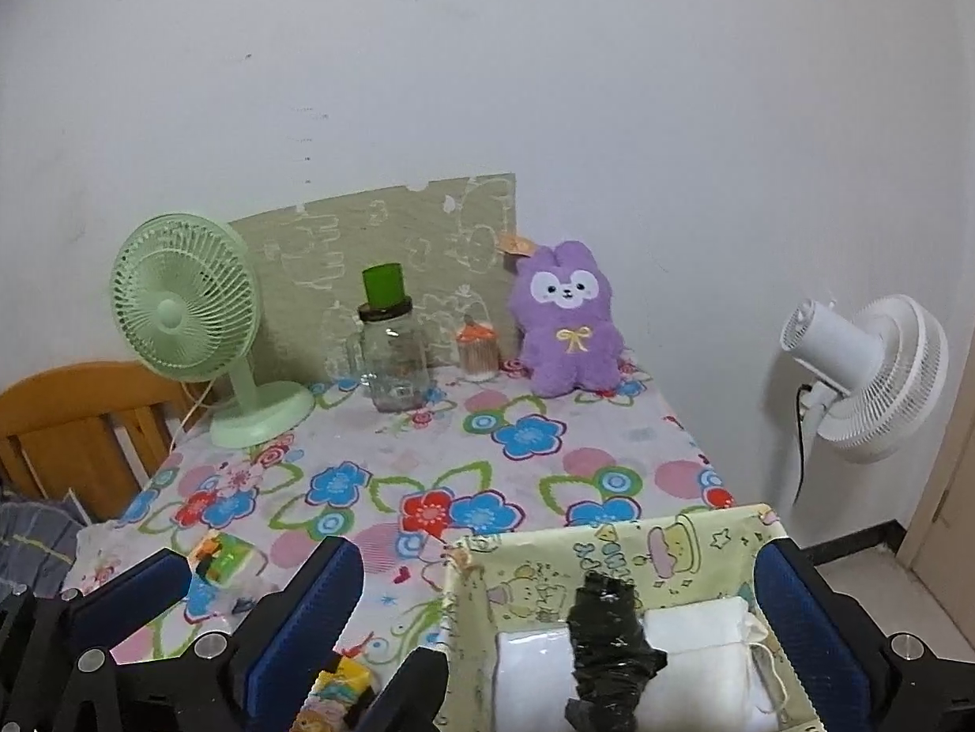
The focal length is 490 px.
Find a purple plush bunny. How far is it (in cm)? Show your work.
Location: (559, 299)
Edge pixels: (522, 330), (610, 311)
Size in pixels = √((610 − 522)² + (330 − 311)²) = 90 px
True size ≈ 11.9 cm
Distance = focal length × true size / size in pixels = 490 × 11.9 / 90 = 64.8 cm
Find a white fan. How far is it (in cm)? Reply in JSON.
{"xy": [879, 364], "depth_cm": 63.1}
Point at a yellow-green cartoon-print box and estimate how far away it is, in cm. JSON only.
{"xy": [506, 582], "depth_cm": 28.3}
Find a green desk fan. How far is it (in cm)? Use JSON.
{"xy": [186, 296], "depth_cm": 41.8}
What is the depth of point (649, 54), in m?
0.570
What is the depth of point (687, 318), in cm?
77.7
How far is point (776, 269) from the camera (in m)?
0.758
